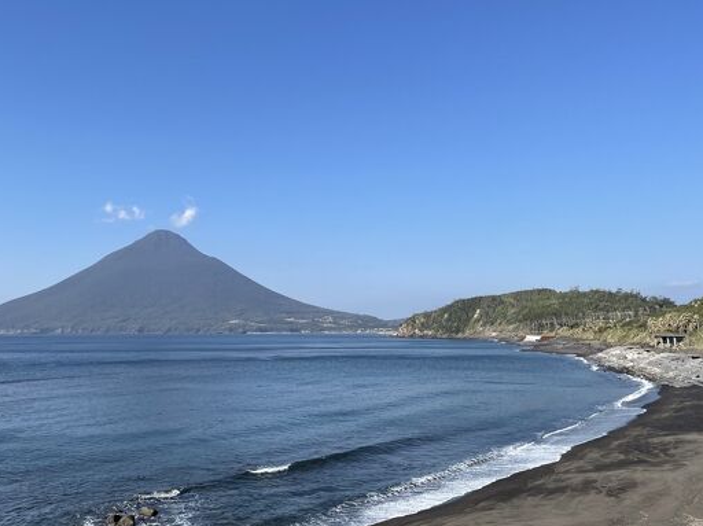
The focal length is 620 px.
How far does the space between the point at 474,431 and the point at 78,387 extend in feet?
168

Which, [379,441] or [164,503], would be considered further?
[379,441]

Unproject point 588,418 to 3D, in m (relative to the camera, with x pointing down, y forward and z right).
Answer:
(12.24, 49.44, 18.59)

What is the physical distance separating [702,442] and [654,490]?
11652mm

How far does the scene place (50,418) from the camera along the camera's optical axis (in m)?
49.5

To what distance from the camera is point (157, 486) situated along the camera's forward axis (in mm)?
28536

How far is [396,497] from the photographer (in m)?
26.9

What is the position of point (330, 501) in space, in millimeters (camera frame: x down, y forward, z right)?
(10214, 26380, -926)

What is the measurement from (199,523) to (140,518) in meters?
2.59

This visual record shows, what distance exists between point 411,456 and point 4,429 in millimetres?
29895

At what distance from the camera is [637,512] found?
72.7 ft

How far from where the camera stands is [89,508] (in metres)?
25.2

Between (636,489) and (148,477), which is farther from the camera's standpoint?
(148,477)

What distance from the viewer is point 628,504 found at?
76.6 ft

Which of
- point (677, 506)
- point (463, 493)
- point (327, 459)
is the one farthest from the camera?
point (327, 459)

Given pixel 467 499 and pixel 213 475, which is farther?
pixel 213 475

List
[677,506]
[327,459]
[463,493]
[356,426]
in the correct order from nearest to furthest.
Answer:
[677,506] < [463,493] < [327,459] < [356,426]

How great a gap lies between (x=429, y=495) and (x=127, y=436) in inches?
916

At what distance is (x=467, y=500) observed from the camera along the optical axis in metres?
25.6

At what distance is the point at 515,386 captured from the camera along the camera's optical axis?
72681 mm

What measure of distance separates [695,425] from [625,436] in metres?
5.68

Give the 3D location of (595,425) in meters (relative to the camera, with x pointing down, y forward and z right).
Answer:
(11.78, 45.60, 17.63)

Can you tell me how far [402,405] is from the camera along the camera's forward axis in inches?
2217
